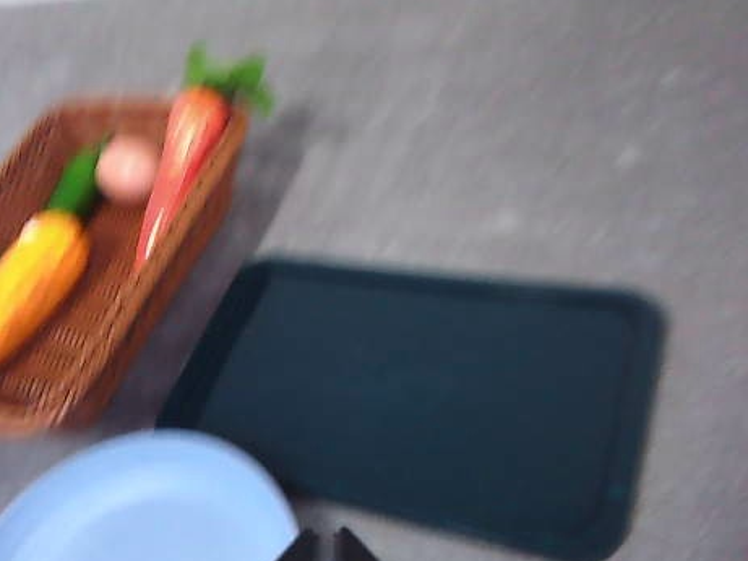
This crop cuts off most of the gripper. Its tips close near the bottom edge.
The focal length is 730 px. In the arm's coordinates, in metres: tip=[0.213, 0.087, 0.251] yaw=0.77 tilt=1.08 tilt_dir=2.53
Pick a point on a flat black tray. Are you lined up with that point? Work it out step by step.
Flat black tray: at (422, 401)
Going straight down, the gripper lands: below the picture
Offset right in the picture ≈ -0.016 m
Offset up in the picture ≈ 0.188 m
Picture right, in the arm's axes = (cos(yaw), sin(yaw)) = (cos(0.77), sin(0.77)) = (0.718, 0.696)
Picture up, in the arm's axes = (-sin(yaw), cos(yaw)) = (-0.696, 0.718)
Move = offset right × picture right + offset up × picture up = -0.016 × (0.718, 0.696) + 0.188 × (-0.696, 0.718) = (-0.142, 0.124) m
Target = tip + move = (0.213, 0.087) + (-0.142, 0.124) = (0.071, 0.211) m
Distance to move = √((-0.142)² + 0.124²) = 0.189 m
Lined up (within 0.02 m)? 0.189 ≥ 0.02, so no
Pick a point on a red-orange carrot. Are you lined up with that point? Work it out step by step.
Red-orange carrot: at (172, 167)
Going straight down, the gripper lands: below the picture
Offset right in the picture ≈ -0.159 m
Offset up in the picture ≈ 0.367 m
Picture right, in the arm's axes = (cos(yaw), sin(yaw)) = (cos(0.77), sin(0.77)) = (0.718, 0.696)
Picture up, in the arm's axes = (-sin(yaw), cos(yaw)) = (-0.696, 0.718)
Move = offset right × picture right + offset up × picture up = -0.159 × (0.718, 0.696) + 0.367 × (-0.696, 0.718) = (-0.370, 0.153) m
Target = tip + move = (0.213, 0.087) + (-0.370, 0.153) = (-0.157, 0.240) m
Distance to move = √((-0.370)² + 0.153²) = 0.400 m
Lined up (within 0.02 m)? 0.400 ≥ 0.02, so no
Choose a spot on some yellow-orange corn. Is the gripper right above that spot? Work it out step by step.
Yellow-orange corn: at (13, 295)
Going straight down, the gripper lands: below the picture
Offset right in the picture ≈ -0.273 m
Offset up in the picture ≈ 0.293 m
Picture right, in the arm's axes = (cos(yaw), sin(yaw)) = (cos(0.77), sin(0.77)) = (0.718, 0.696)
Picture up, in the arm's axes = (-sin(yaw), cos(yaw)) = (-0.696, 0.718)
Move = offset right × picture right + offset up × picture up = -0.273 × (0.718, 0.696) + 0.293 × (-0.696, 0.718) = (-0.400, 0.020) m
Target = tip + move = (0.213, 0.087) + (-0.400, 0.020) = (-0.187, 0.107) m
Distance to move = √((-0.400)² + 0.020²) = 0.400 m
Lined up (within 0.02 m)? 0.400 ≥ 0.02, so no
